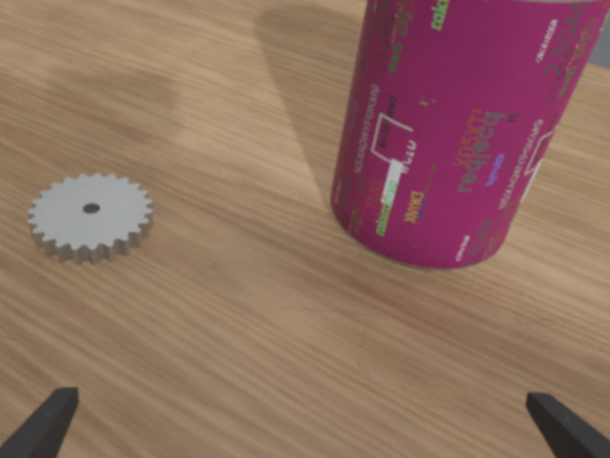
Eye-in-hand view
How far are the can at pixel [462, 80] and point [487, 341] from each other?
Somewhere around 3.5 inches.
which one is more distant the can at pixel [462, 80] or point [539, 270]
The farther one is point [539, 270].
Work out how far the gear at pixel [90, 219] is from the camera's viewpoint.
Roughly 8.7 inches.
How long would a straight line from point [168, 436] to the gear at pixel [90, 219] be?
It comes to 3.7 inches.
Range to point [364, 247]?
About 9.2 inches from the camera.
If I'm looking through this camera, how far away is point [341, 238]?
Approximately 9.6 inches.
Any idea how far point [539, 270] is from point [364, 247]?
Just about 2.8 inches.
